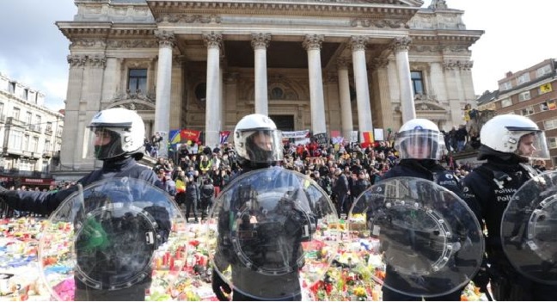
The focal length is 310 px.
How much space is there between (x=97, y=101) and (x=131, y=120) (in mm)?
24531

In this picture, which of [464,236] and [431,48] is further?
[431,48]

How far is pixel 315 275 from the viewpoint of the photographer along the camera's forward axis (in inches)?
88.4

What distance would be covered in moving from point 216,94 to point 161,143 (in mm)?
4704

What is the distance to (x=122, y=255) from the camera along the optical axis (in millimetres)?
2031

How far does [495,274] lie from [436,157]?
3.38ft

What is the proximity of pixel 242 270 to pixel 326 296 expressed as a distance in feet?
6.85

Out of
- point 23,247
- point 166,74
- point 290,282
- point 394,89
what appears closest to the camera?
point 290,282

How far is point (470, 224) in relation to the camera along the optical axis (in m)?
2.18

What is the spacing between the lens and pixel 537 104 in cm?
4197

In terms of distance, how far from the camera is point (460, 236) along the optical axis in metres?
2.18

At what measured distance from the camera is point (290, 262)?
2090 millimetres

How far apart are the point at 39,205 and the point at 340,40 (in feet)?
74.2

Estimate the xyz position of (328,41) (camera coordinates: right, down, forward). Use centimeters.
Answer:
(367, -797, 2275)

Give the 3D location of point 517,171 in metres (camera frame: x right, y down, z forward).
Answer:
(2.04, 0.18, 2.66)

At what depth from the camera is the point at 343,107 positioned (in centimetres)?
2462

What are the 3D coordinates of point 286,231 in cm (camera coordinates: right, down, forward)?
(6, 54, 211)

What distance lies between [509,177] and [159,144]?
17898 mm

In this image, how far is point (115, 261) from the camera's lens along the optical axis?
2.02 metres

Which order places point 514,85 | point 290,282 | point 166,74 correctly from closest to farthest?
1. point 290,282
2. point 166,74
3. point 514,85

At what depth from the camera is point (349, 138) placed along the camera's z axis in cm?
2206

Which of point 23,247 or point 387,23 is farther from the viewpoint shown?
point 387,23

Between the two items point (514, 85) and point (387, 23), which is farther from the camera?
point (514, 85)
